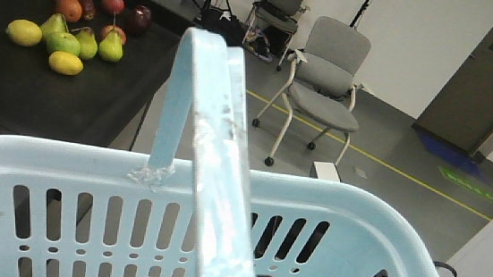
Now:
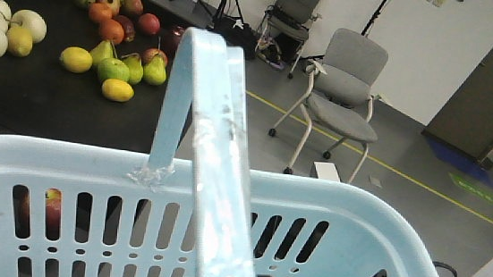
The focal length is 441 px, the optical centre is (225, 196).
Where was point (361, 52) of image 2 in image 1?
[342, 40]
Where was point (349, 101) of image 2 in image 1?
[333, 91]
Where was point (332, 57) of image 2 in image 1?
[313, 46]
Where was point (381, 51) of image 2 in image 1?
[364, 40]
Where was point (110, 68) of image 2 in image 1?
[59, 41]
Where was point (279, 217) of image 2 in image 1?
moved
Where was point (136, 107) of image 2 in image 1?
[89, 83]
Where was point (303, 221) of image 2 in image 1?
moved
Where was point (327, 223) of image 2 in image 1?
moved
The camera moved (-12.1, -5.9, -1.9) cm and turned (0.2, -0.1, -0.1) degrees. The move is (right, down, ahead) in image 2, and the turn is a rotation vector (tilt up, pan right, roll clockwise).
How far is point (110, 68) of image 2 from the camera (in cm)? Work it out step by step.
Same point in image 1: (59, 41)
Lens distortion: small
Without the rotation = (59, 41) rotated by (-0.2, 0.1, 0.1) degrees = (60, 43)
Shift in x = 60 - 110 = -50 px
Pixels from centre = 60 - 225 = -165 px
Depth = (focal length * move right - pixels from centre * move ahead) / shift = (441 * (-12.1) - (-165) * (-1.9)) / (-50) = (-5336.1 - 313.5) / (-50) = -5649.6 / (-50) = 113.0 cm
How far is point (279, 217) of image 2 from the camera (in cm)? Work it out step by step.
Same point in image 1: it moved, so can't triangulate
Depth: about 29.2 cm
